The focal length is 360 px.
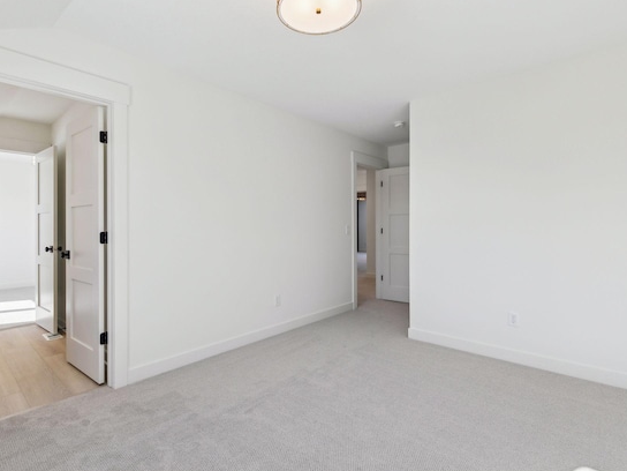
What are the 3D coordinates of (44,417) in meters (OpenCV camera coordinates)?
(-1.64, 1.10, 2.09)

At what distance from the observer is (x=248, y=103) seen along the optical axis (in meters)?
3.48

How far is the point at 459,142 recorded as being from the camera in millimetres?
3453

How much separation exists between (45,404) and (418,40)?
136 inches

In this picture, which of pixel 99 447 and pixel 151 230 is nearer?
pixel 99 447

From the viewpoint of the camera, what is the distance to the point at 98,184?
100 inches

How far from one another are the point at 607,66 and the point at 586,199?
968 millimetres

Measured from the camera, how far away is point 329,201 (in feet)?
14.9

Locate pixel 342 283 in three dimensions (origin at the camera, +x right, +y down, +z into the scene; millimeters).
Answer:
(380, 636, 4819)

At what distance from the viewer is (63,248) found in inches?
149

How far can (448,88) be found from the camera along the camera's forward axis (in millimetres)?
3396

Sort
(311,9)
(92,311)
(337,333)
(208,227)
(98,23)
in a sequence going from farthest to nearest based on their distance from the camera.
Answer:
1. (337,333)
2. (208,227)
3. (92,311)
4. (98,23)
5. (311,9)

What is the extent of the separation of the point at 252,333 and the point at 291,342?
15.3 inches

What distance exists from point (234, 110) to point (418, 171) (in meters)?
1.91

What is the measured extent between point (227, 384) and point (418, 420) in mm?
1312

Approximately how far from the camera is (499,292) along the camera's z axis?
10.7 ft

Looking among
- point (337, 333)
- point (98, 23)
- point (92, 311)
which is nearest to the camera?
point (98, 23)

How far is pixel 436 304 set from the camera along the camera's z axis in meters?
3.62

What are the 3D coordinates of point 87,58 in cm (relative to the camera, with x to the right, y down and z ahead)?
(-151, -118, 232)

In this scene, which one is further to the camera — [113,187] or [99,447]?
[113,187]

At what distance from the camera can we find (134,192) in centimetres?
258

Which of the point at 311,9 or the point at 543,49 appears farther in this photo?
the point at 543,49

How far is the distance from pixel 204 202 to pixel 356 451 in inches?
85.6
